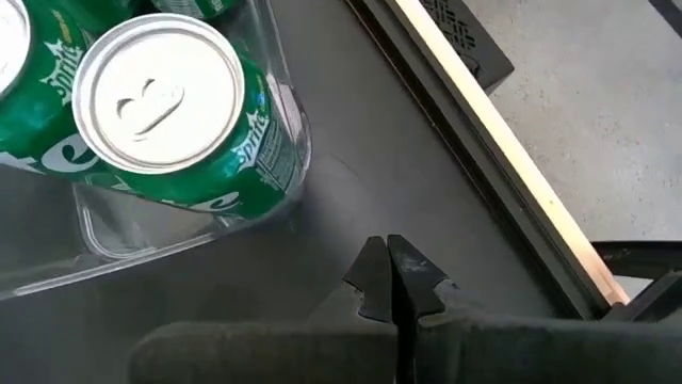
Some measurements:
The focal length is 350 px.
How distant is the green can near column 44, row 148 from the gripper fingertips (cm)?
About 13 cm.
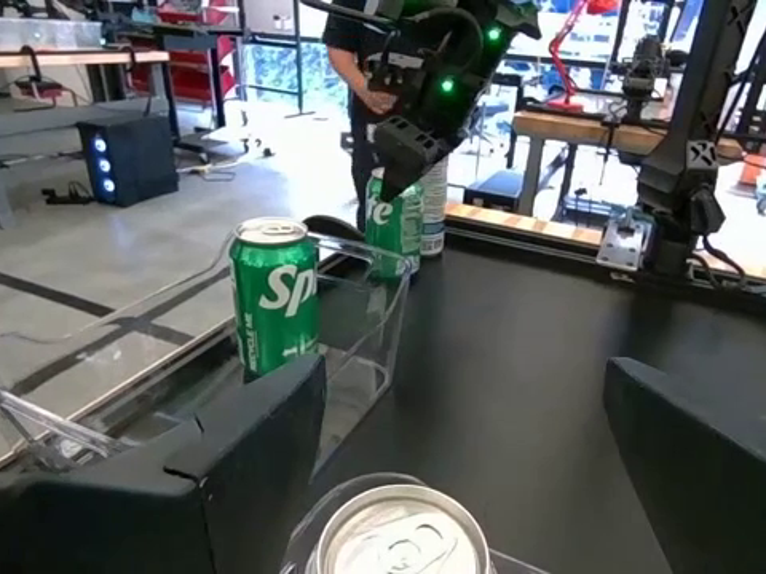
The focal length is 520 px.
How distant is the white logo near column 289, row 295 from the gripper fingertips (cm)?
About 30 cm.
